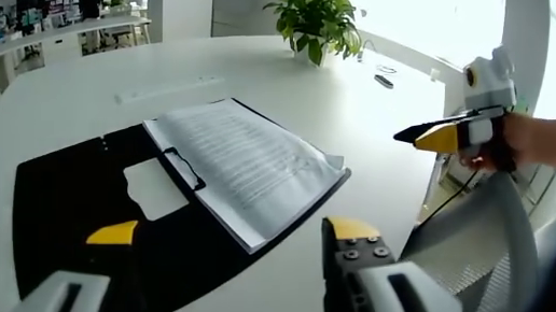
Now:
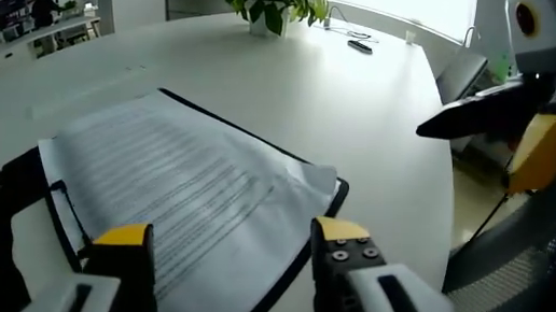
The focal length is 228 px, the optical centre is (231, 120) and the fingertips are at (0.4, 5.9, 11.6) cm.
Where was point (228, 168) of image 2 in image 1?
[285, 150]
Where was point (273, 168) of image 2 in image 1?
[308, 154]
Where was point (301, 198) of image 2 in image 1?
[323, 169]
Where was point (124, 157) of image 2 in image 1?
[219, 138]
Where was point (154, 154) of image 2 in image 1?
[240, 138]
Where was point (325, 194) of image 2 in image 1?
[337, 169]
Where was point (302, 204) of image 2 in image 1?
[324, 172]
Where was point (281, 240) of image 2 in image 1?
[312, 186]
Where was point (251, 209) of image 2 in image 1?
[297, 170]
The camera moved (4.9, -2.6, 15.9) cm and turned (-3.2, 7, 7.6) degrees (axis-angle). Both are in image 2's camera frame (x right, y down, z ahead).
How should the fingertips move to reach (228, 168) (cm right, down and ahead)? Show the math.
In image 1: (285, 150)
Lens distortion: small
Corrected for the turn = (285, 150) rotated by (3.2, -7, -7.6) degrees = (259, 131)
Parallax in y = 131 - 168 = -37 px
Pixels from centre = 131 - 120 = 11 px
Depth = (focal length * move down - pixels from centre * move ahead) / parallax = (228 * (-2.6) - 11 * 15.9) / (-37) = (-592.8 - 174.9) / (-37) = -767.7 / (-37) = 20.7 cm
Right of the camera = (x - centre x) * depth / focal length = (228 - 231) * 20.7 / 228 = -0.3 cm
Down from the camera = (y - centre y) * depth / focal length = (168 - 120) * 20.7 / 228 = 4.4 cm
Offset = (right, down, depth) - fingertips = (-0.3, 4.4, 20.7) - (0.4, 5.9, 11.6) = (-0.7, -1.5, 9.1) cm
Is that point where the fingertips would close? no
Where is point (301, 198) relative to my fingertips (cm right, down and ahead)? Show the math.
In image 1: (323, 169)
Lens distortion: small
Corrected for the turn = (323, 169) rotated by (3.2, -7, -7.6) degrees = (296, 144)
Parallax in y = 144 - 198 = -54 px
Pixels from centre = 144 - 120 = 24 px
Depth = (focal length * move down - pixels from centre * move ahead) / parallax = (228 * (-2.6) - 24 * 15.9) / (-54) = (-592.8 - 381.6) / (-54) = -974.4 / (-54) = 18.0 cm
Right of the camera ≈ 6.0 cm
Down from the camera ≈ 6.8 cm
Offset = (right, down, depth) - fingertips = (6.0, 6.8, 18.0) - (0.4, 5.9, 11.6) = (5.6, 0.9, 6.4) cm
Is that point where the fingertips would close? no
